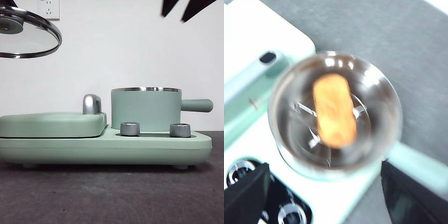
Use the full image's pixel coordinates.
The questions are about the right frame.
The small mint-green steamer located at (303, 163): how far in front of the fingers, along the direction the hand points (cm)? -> 10.2
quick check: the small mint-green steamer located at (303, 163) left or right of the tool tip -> left
